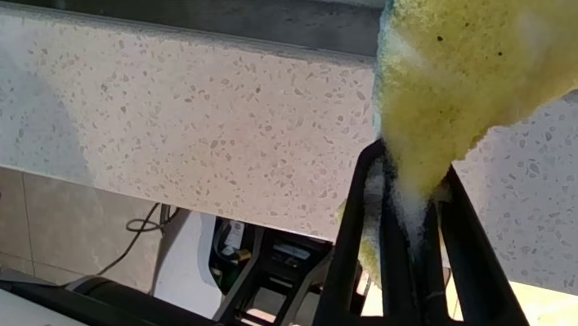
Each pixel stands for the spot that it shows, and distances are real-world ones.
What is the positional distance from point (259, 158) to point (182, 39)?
0.07 m

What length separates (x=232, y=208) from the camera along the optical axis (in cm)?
31.4

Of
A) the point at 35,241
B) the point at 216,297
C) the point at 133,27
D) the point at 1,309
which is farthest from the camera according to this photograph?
the point at 35,241

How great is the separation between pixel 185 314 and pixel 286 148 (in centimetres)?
30.7

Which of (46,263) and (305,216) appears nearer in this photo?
(305,216)

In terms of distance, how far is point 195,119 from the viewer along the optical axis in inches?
12.01

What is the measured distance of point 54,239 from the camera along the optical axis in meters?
1.60

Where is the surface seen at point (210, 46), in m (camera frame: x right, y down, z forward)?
(-0.041, -0.062, 0.288)

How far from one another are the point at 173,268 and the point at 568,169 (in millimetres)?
1023

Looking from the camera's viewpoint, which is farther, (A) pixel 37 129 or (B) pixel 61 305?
(B) pixel 61 305

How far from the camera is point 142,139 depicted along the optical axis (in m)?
0.32

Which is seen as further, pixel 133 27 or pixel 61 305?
pixel 61 305

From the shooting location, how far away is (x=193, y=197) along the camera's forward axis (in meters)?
0.32

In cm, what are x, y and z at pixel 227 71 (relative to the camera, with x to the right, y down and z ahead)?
(-3.2, -4.9, 28.9)

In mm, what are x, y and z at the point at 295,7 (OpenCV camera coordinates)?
(6, -123, 425)

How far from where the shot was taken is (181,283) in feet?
3.81

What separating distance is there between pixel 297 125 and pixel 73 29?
0.14m

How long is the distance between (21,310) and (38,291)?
3.8cm

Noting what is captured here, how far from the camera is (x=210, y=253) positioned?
111.4 centimetres

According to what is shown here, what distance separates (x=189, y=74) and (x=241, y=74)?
31 mm

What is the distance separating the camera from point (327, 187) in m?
0.29

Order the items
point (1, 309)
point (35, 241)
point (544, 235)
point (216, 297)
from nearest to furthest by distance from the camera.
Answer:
1. point (544, 235)
2. point (1, 309)
3. point (216, 297)
4. point (35, 241)

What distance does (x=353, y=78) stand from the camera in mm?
266
